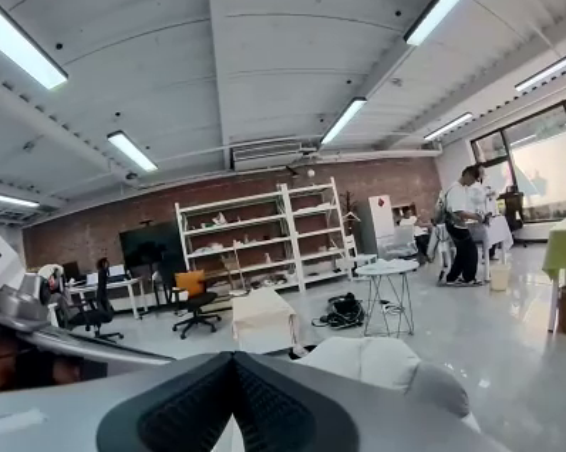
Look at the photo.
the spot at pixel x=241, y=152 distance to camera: 3.7 m
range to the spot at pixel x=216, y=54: 1.6 m
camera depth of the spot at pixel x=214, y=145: 3.6 m
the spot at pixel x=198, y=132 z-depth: 3.0 m
